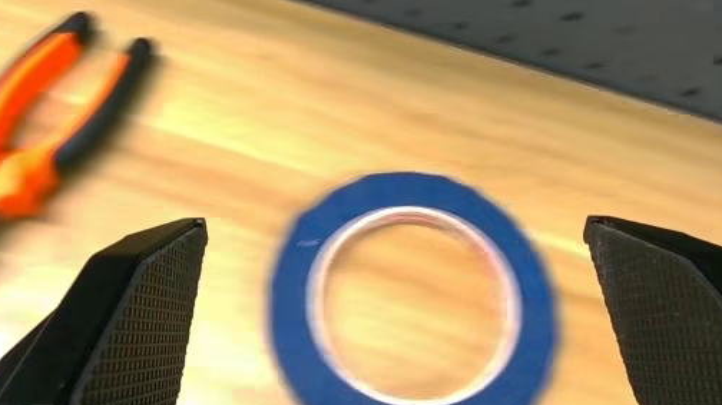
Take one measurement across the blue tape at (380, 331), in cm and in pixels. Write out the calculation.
Actual size ~ 11.2 cm
Opposite edges: (286, 379), (536, 255)
Size in pixels = sqrt((536 - 286)**2 + (379 - 255)**2) = 279 px
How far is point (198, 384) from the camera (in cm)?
19.7
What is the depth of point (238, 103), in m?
0.26
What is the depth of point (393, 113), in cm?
26.5
